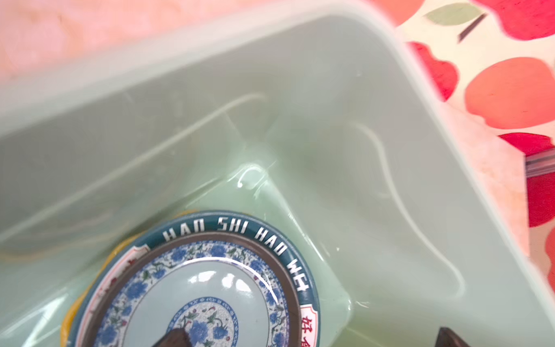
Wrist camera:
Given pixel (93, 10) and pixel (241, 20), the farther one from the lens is pixel (93, 10).
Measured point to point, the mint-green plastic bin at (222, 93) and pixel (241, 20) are 31 mm apart.
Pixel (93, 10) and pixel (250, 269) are 270 mm apart.
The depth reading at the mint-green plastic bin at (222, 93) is 128 mm.
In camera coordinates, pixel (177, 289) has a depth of 221 mm.
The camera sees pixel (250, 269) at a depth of 239 mm.
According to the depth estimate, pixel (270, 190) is 299 mm from the camera.
